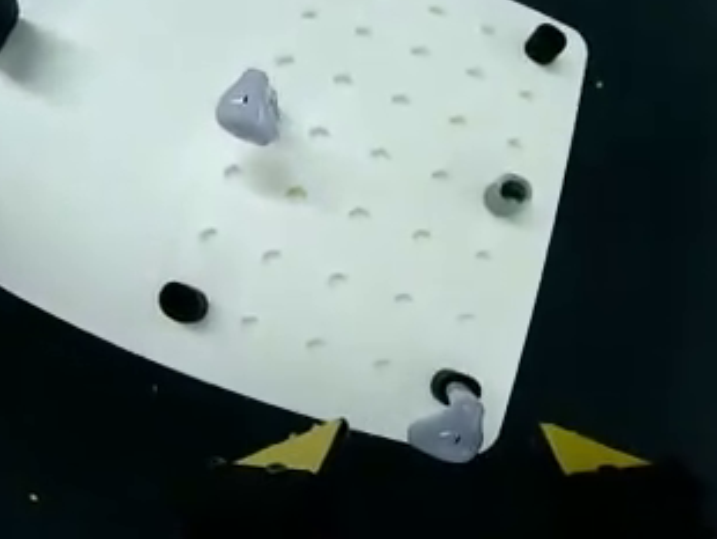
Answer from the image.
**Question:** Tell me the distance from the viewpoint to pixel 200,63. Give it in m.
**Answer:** I'd say 0.144 m.

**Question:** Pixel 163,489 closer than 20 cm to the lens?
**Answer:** yes

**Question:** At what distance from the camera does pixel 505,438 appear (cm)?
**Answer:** About 14.7 cm from the camera.

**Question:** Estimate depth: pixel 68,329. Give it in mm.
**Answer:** The camera is 138 mm from pixel 68,329.

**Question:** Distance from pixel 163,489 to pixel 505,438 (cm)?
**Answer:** Straight line: 11.2 cm.

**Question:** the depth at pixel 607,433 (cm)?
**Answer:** Close to 15.1 cm.

